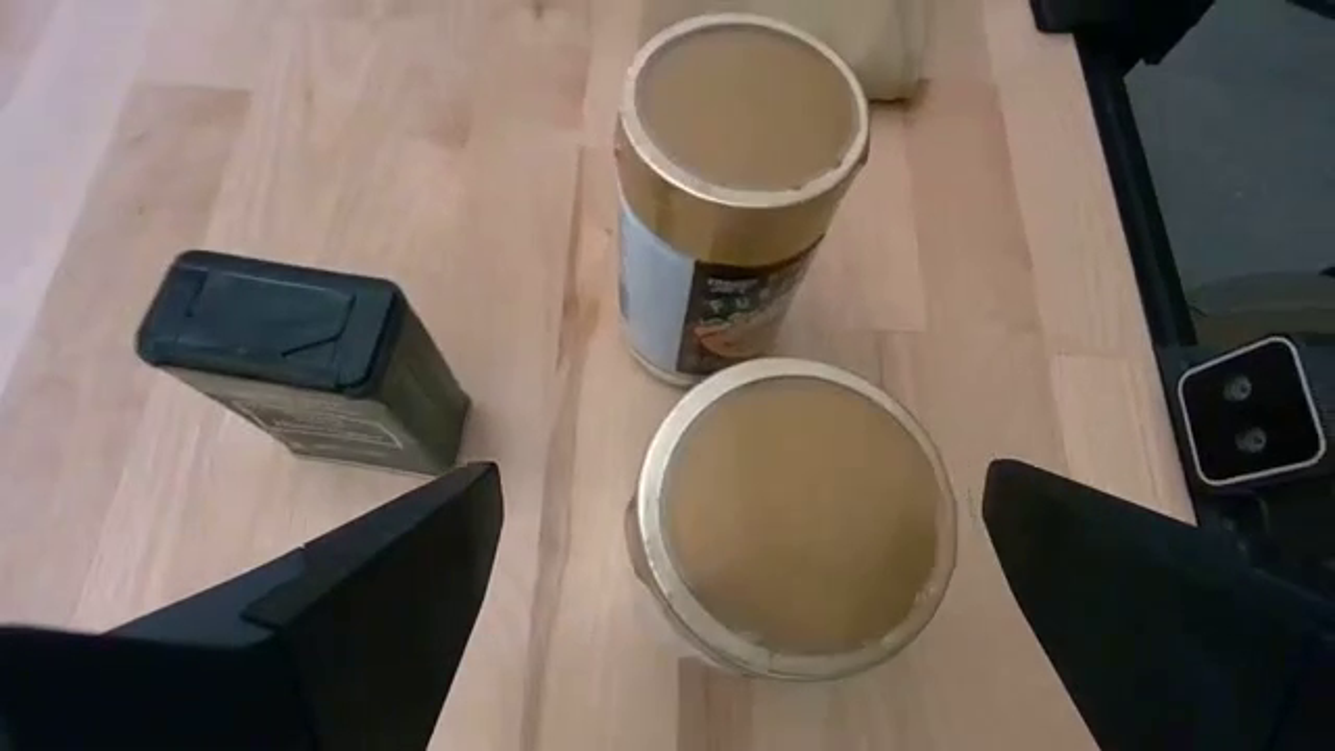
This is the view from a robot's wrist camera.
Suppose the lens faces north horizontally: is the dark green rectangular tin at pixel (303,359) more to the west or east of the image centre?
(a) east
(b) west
(b) west

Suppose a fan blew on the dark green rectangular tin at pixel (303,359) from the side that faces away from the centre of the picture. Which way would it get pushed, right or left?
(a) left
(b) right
(b) right

